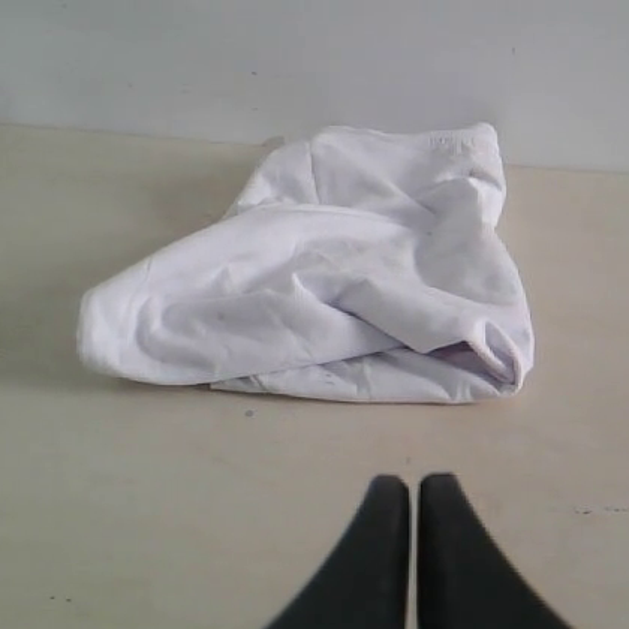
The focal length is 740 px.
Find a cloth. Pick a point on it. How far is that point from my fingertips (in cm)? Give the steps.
Where the fingertips would meet: at (420, 526), depth ≈ 12.0 cm
Cloth: at (357, 276), depth ≈ 41.5 cm
Ahead = object depth − fingertip depth = 41.5 − 12.0 = 29.5 cm
Right of the fingertips ≈ -3.7 cm
Down from the fingertips ≈ -6.3 cm
Total distance = √(ahead² + right² + down²) = √(29.5² + (-3.7)² + (-6.3)²) = 30.4 cm
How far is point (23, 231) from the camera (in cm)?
55.7
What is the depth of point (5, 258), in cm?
52.3
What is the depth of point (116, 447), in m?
0.375
